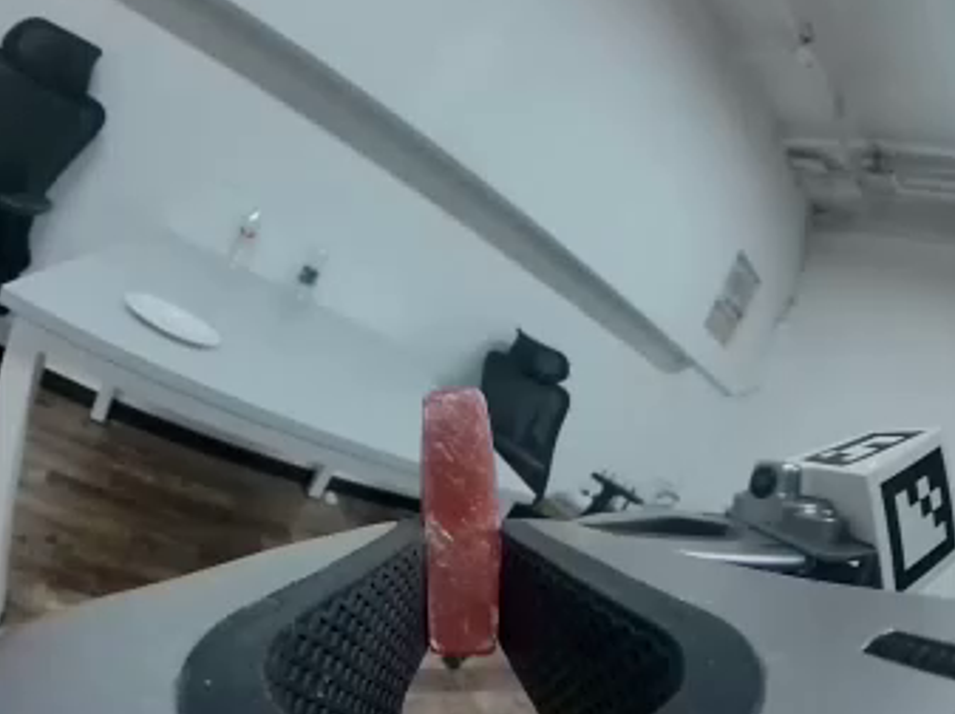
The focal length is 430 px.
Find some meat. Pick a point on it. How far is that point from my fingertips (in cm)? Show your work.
Where the fingertips would meet: at (479, 511), depth ≈ 11.0 cm
Meat: at (463, 519), depth ≈ 10.2 cm
Forward = object depth - fingertip depth = 10.2 - 11.0 = -0.8 cm
Right of the fingertips ≈ -0.5 cm
Down from the fingertips ≈ -0.1 cm
Straight-line distance = √(forward² + right² + down²) = √((-0.8)² + (-0.5)² + (-0.1)²) = 0.9 cm
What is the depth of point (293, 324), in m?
1.109
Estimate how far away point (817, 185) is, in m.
2.504
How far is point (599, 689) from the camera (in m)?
0.066
